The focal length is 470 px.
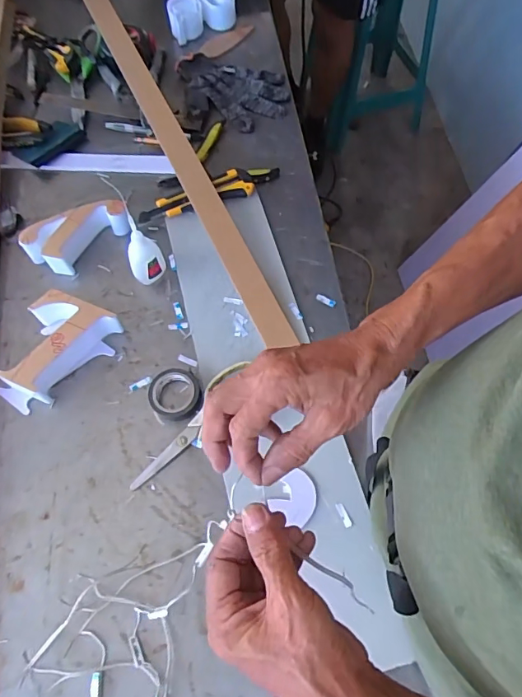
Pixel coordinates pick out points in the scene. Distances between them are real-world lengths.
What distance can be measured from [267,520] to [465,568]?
0.396ft

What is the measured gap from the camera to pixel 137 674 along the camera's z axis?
17.34 inches

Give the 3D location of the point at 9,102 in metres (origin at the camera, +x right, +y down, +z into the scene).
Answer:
(-0.416, -0.406, 0.783)

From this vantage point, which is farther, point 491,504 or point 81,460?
point 81,460

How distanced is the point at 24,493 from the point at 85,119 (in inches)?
22.14

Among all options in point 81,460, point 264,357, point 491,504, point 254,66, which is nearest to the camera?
point 491,504

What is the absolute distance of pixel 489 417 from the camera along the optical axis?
28.4cm

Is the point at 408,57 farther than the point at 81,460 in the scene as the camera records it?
Yes

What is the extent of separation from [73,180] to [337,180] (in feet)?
3.833

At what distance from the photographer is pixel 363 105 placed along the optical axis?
164.1 cm

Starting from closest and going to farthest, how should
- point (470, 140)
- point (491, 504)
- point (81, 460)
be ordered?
point (491, 504)
point (81, 460)
point (470, 140)

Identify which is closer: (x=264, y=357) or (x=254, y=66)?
(x=264, y=357)

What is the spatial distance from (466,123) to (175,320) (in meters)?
1.961

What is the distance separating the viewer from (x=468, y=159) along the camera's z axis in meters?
2.121

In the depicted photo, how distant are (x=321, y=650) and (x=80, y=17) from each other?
3.644 feet

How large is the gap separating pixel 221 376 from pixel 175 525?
0.168 meters

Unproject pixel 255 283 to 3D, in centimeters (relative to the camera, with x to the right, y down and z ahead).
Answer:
(-0.7, -8.4, 61.3)

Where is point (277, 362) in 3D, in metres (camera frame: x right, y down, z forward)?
(0.011, 0.009, 0.314)

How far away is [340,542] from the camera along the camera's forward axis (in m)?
0.486

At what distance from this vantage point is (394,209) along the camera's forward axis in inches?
64.65

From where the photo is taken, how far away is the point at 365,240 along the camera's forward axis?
155.6 cm

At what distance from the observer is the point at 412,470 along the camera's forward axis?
331 millimetres

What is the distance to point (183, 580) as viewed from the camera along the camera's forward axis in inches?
18.56
